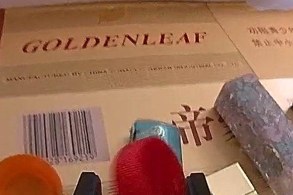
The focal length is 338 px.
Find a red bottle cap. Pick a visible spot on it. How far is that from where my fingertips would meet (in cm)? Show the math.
Where the fingertips would meet: pixel (144, 182), depth ≈ 13.1 cm
Red bottle cap: pixel (149, 183), depth ≈ 11.5 cm
Ahead = object depth - fingertip depth = 11.5 - 13.1 = -1.6 cm
Right of the fingertips ≈ 0.2 cm
Down from the fingertips ≈ -0.4 cm
Straight-line distance = √(ahead² + right² + down²) = √((-1.6)² + 0.2² + (-0.4)²) = 1.7 cm
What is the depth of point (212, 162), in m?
0.15
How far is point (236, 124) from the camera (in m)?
0.15
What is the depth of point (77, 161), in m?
0.14
